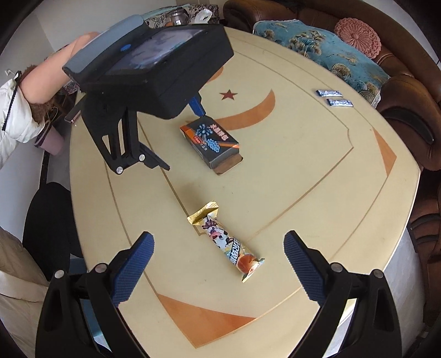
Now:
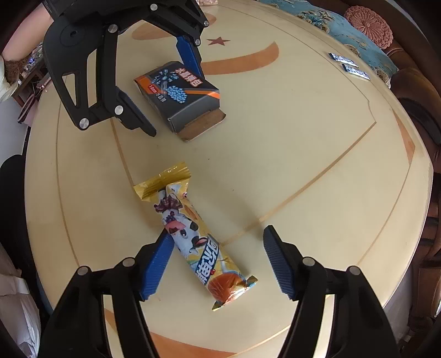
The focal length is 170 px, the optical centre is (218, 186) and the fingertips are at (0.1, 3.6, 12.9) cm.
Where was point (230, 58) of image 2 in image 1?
[239, 113]
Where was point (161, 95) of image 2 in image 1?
[203, 145]
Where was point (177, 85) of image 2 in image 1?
[213, 138]
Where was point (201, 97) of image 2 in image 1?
[228, 148]
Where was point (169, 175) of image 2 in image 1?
[208, 209]
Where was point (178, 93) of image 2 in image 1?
[214, 145]
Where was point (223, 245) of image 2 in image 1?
[243, 242]
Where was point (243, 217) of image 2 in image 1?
[255, 225]
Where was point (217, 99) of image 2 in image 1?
[238, 148]
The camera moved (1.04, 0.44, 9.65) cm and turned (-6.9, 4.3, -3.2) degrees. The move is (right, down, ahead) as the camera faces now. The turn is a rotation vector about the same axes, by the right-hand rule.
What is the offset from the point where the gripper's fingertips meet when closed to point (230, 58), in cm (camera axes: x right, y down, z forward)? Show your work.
Match in image 1: (239, 113)
Lens distortion: too large to triangulate
Depth by eye ≈ 18.0 cm
Right of the camera ≈ 1.5 cm
Down from the camera ≈ -17.0 cm
Offset = (right, down, depth) - fingertips = (1.5, -17.0, 18.0) - (0.1, 3.6, 12.9) = (1.4, -20.6, 5.1) cm
Would the fingertips close on that exact spot? no
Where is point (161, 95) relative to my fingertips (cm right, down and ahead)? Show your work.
Match in image 1: (203, 145)
Lens distortion: too large to triangulate
Depth by eye ≈ 12.7 cm
Right of the camera ≈ -5.0 cm
Down from the camera ≈ -8.0 cm
Offset = (right, down, depth) - fingertips = (-5.0, -8.0, 12.7) - (0.1, 3.6, 12.9) = (-5.1, -11.6, -0.2) cm
Would the fingertips close on that exact spot? no
